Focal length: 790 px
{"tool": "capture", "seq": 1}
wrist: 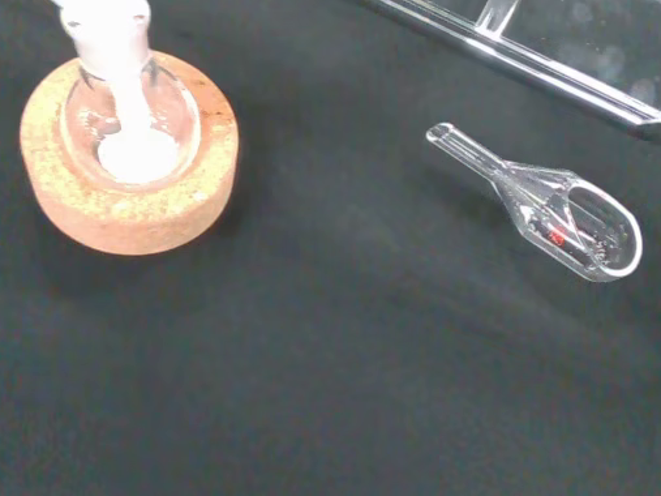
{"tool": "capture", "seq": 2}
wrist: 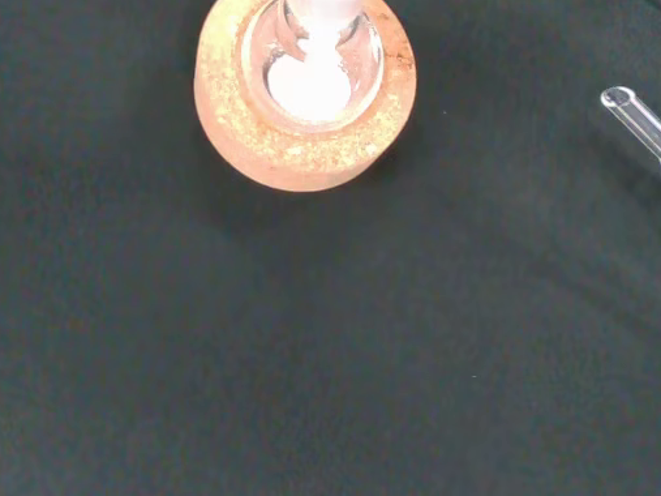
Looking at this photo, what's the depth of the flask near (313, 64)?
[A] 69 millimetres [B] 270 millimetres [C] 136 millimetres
[B] 270 millimetres
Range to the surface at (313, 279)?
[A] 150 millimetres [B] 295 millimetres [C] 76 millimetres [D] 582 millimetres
[B] 295 millimetres
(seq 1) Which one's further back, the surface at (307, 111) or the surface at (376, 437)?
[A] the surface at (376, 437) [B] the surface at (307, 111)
[B] the surface at (307, 111)
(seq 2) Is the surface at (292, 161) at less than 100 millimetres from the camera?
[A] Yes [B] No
[B] No
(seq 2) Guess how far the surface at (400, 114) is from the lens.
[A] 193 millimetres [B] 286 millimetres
[B] 286 millimetres
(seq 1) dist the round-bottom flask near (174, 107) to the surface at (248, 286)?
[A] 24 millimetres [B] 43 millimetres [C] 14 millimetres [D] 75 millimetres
[D] 75 millimetres
